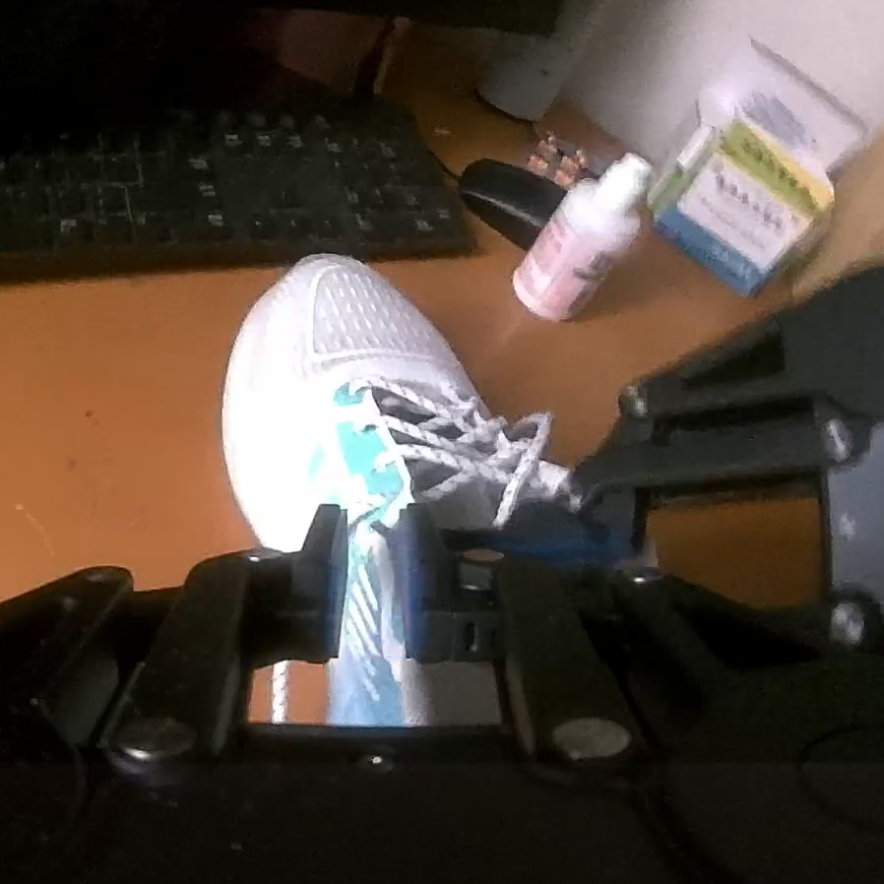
Someone ordered these by distance from the lens, farthest first: the white shoe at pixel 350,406, then the white bottle at pixel 597,223. Is that correct or wrong?
Wrong

Suppose I flip the picture like a mirror. Where does the white shoe land relative to the white bottle at pixel 597,223: right or left?
Right

Suppose a robot labels objects in order along a horizontal pass, and the mouse gets a later label than the white shoe. Did it start at the left or right?
Left

Relative to the white bottle at pixel 597,223, is steering to the left a move toward or away from it?
Away from

